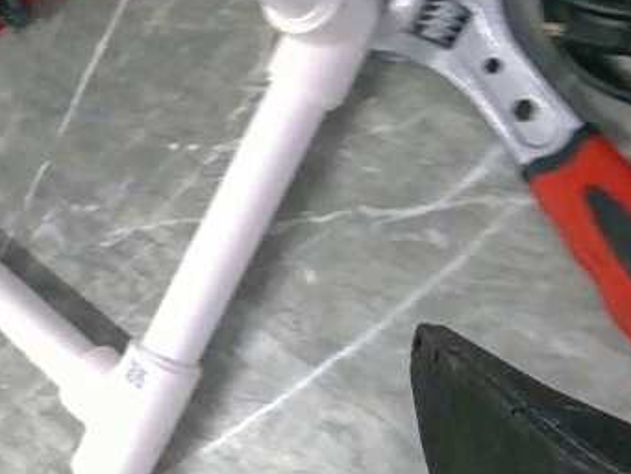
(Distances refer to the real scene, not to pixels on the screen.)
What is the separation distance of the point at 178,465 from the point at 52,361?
0.243 ft

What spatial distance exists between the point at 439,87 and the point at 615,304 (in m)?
0.104

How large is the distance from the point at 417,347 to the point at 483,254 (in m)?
0.162

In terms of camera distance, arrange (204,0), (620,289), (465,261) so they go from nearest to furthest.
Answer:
(620,289), (465,261), (204,0)

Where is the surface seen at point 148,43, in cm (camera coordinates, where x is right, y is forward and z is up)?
(-8.2, 38.4, 9.4)

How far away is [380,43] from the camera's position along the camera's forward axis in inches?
12.43

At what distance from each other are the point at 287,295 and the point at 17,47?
8.50 inches

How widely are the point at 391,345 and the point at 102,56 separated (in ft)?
0.675

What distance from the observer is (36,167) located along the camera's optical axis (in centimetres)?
40.8

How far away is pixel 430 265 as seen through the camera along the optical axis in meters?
0.316

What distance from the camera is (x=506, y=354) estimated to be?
0.988ft

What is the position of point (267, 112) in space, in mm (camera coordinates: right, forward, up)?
(-20, 320, 50)

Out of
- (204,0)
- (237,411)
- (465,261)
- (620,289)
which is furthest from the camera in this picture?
(204,0)

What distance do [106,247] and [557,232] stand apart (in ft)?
0.675

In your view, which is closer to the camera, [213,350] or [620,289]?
[620,289]

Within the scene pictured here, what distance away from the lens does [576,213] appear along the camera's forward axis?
0.920 feet

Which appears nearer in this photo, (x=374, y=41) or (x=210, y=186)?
(x=374, y=41)

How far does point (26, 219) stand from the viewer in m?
0.409

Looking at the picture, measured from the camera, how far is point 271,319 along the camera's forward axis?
342mm

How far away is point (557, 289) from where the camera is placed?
29.6 centimetres

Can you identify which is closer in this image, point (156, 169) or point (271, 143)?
point (271, 143)

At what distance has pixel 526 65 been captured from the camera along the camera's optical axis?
0.298 meters

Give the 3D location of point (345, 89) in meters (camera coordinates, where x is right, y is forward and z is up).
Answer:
(0.010, 0.322, 0.058)
